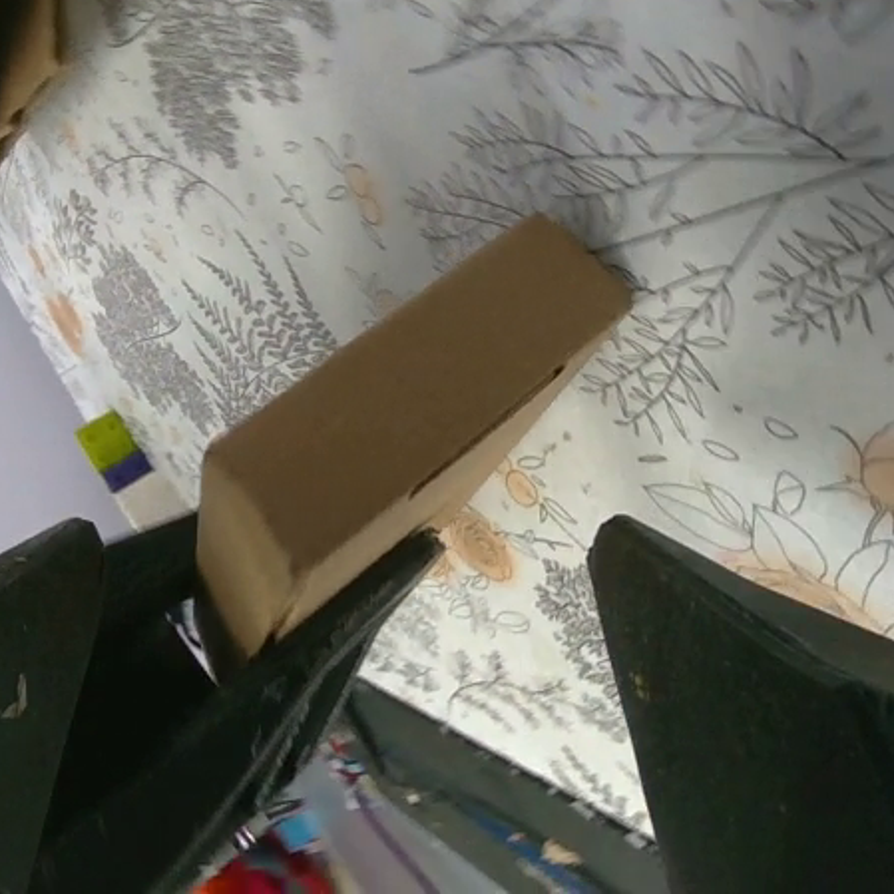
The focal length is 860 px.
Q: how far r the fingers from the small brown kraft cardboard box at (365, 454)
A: Approx. 17 millimetres
